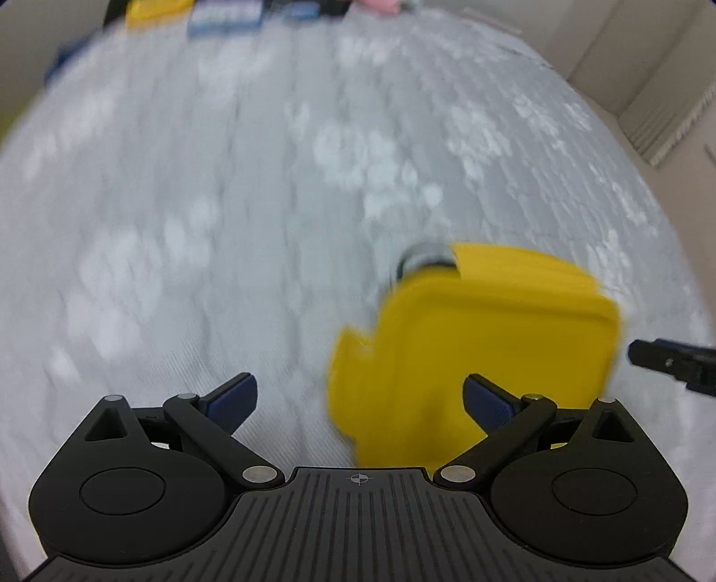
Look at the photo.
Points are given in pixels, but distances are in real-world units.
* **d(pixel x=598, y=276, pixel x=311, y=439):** 0.421 m
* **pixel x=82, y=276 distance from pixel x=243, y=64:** 0.410 m
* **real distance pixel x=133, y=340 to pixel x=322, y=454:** 0.170 m
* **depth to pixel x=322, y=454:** 0.220 m
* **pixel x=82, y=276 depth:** 0.229 m
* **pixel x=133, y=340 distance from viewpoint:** 0.221 m
